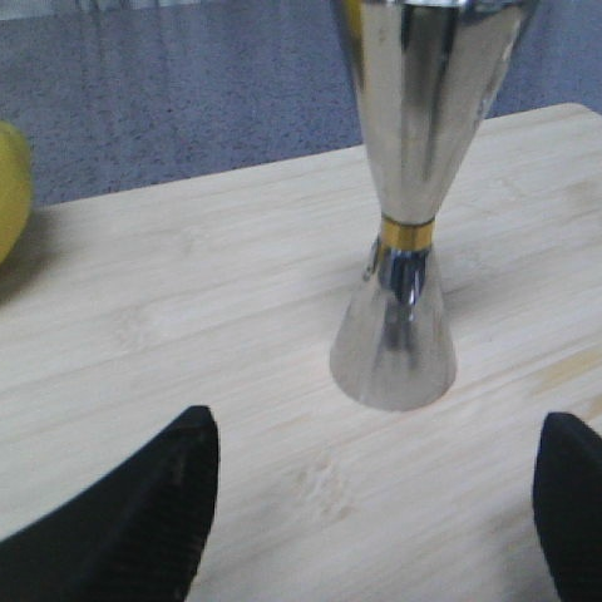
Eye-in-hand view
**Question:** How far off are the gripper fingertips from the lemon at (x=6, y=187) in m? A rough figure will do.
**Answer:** Roughly 0.15 metres.

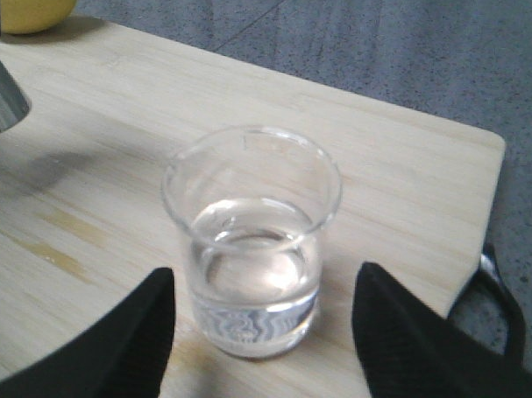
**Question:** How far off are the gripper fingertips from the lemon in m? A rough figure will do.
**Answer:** Roughly 0.28 metres.

